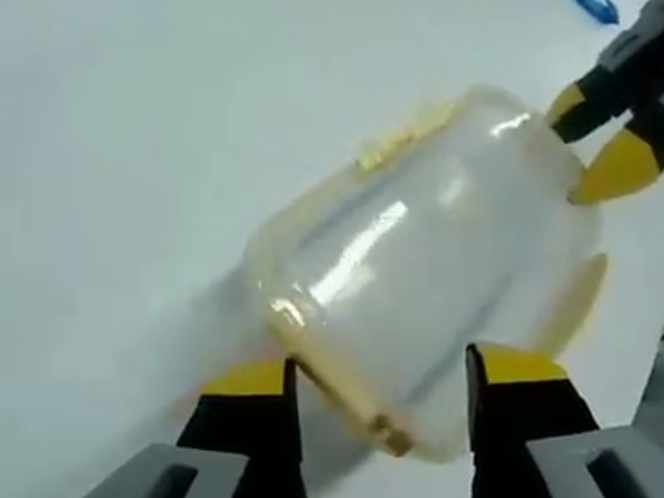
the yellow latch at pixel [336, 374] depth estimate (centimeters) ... 11.8
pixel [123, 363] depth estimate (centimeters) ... 15.6
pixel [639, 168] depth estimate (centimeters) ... 13.4
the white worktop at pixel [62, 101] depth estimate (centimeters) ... 17.7
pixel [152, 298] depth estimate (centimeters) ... 17.0
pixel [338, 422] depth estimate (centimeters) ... 17.8
